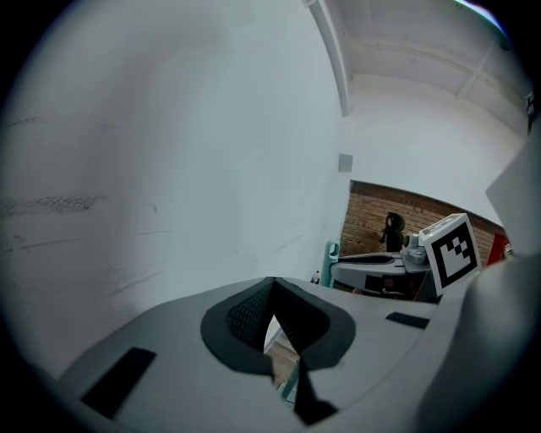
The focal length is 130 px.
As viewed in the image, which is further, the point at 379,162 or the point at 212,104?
the point at 379,162

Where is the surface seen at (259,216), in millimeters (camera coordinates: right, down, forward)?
(-27, 3, 282)

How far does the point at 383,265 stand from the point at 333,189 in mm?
1283

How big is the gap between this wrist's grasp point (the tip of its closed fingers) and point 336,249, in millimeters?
115

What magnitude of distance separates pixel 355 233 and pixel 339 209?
426 millimetres

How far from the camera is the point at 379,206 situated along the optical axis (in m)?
1.255

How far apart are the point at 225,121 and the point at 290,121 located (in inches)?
8.41

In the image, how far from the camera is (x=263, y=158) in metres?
0.246

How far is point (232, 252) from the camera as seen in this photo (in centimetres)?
23.5

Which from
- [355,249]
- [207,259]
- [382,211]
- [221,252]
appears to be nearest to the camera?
[207,259]

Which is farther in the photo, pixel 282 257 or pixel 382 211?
pixel 382 211

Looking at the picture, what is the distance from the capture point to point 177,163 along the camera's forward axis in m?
0.123

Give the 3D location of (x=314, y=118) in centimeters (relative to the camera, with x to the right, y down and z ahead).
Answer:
(17.1, -38.8, 42.6)

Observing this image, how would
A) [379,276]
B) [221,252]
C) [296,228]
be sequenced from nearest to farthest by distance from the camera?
[379,276], [221,252], [296,228]

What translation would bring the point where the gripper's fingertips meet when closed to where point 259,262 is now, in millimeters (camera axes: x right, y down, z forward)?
(-41, 72, 216)

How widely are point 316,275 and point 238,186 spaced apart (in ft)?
5.307

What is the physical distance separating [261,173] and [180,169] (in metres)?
0.156

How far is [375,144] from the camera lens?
1.065 m

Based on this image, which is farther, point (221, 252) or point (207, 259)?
point (221, 252)

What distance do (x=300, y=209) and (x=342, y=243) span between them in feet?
4.396

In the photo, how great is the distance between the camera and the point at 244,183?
8.71 inches

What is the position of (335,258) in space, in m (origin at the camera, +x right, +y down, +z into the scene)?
(0.097, 0.065, 0.176)

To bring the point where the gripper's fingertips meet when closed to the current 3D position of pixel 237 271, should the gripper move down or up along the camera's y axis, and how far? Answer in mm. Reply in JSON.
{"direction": "down", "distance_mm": 69}

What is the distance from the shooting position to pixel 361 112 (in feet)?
3.538

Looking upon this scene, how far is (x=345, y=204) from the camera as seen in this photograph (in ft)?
4.304

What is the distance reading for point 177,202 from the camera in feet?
0.439

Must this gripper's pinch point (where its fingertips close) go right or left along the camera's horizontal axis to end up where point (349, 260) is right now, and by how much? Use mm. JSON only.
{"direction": "right", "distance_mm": 121}
